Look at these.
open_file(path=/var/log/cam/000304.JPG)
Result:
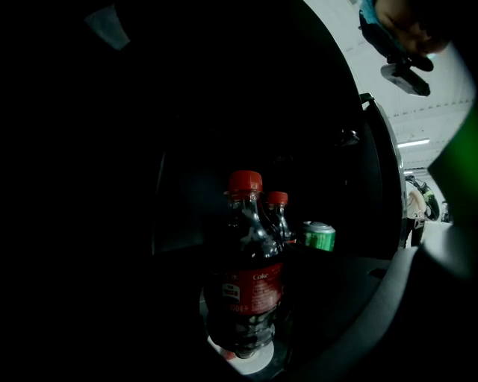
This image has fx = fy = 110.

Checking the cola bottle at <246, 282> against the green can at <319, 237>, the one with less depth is the cola bottle.
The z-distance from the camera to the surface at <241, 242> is 9.1 cm.
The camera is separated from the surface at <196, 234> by 23.4 cm.
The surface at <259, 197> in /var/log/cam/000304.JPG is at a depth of 10.8 cm.
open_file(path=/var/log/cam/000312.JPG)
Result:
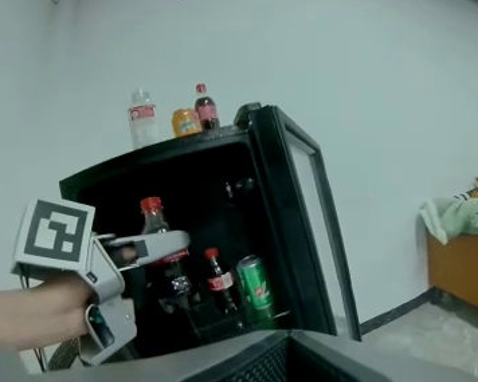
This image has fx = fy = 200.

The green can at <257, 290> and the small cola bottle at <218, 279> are 9.2 cm apart.
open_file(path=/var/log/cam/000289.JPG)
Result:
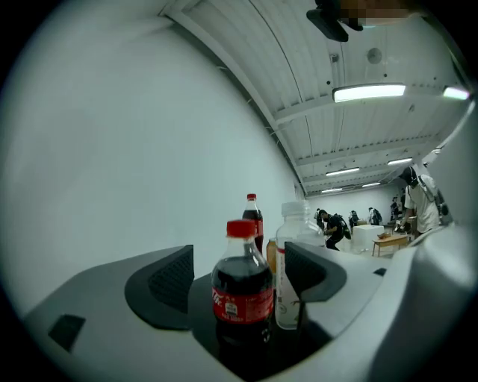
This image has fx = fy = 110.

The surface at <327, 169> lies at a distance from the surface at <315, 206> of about 229.9 cm.
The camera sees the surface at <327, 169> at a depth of 347.2 cm.
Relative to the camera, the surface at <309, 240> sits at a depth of 11.1 cm.
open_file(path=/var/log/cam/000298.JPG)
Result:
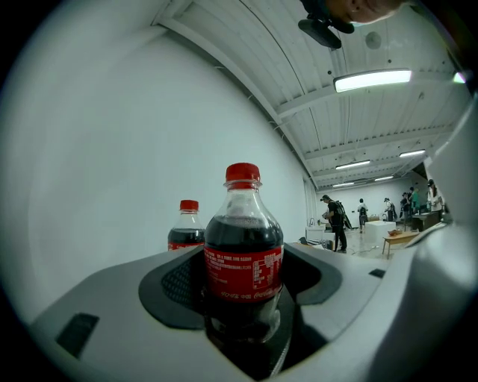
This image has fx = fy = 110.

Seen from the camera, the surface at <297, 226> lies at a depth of 207.1 cm.
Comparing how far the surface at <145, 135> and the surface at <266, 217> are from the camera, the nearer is the surface at <266, 217>.
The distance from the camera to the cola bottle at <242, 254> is 5.7 cm.
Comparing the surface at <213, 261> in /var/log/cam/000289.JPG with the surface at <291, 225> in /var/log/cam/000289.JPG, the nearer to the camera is the surface at <291, 225> in /var/log/cam/000289.JPG.
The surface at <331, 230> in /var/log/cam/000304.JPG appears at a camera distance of 14.2 cm.
